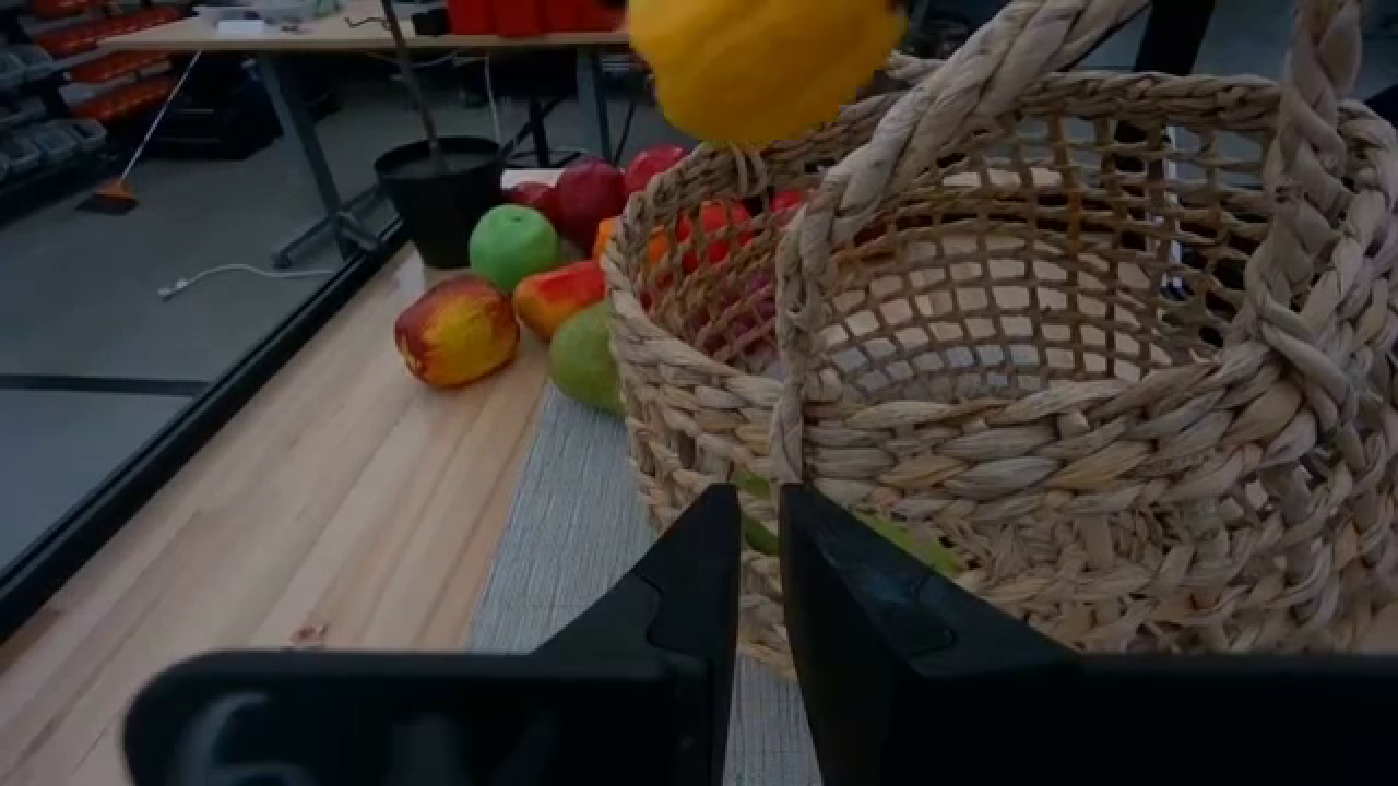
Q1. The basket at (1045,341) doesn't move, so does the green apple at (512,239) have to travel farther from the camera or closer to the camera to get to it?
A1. closer

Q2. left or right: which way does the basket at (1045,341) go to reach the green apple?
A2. left

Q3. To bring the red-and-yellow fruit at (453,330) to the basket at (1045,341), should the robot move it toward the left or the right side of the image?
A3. right

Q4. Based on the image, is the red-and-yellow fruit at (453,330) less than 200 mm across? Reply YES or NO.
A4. YES

